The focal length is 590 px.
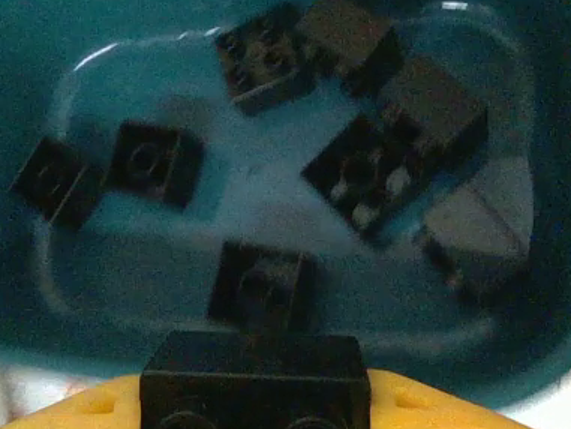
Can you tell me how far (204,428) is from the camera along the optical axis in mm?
78

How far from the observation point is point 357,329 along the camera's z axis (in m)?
0.22

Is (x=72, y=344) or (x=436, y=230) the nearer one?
(x=436, y=230)

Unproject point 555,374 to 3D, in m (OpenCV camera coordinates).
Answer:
(0.062, 0.036, 0.140)

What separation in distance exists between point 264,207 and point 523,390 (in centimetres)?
12.5

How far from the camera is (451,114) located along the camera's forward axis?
19.2cm

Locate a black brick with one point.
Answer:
(255,417)

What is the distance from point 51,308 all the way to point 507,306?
0.19 meters

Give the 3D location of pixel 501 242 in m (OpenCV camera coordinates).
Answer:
(0.064, 0.008, 0.181)

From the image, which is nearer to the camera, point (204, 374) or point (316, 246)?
point (204, 374)

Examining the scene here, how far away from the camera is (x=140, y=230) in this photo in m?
0.26

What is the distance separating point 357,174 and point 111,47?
0.14 m

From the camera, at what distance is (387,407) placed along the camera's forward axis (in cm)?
8.0

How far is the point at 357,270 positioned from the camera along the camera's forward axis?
223 millimetres

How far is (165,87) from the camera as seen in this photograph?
0.872ft

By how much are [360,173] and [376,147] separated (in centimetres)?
1.1

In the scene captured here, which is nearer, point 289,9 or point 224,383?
point 224,383

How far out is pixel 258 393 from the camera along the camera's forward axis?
0.08m
